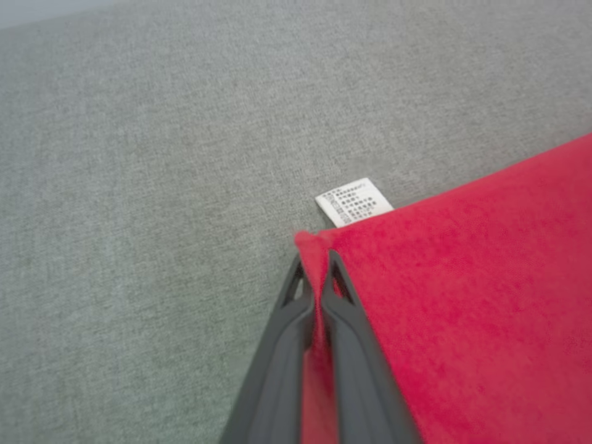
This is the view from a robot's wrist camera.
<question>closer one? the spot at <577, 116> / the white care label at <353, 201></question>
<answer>Closer: the white care label at <353, 201></answer>
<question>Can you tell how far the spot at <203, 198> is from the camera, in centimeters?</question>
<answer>I'd estimate 13.6 cm.</answer>
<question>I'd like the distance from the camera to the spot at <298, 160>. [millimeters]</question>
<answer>Maybe 143 mm.</answer>
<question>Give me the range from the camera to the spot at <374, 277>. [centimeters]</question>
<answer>About 11.2 cm.</answer>
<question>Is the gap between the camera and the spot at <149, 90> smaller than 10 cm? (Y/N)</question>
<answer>N</answer>
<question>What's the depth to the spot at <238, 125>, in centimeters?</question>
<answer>That's 15.2 cm.</answer>
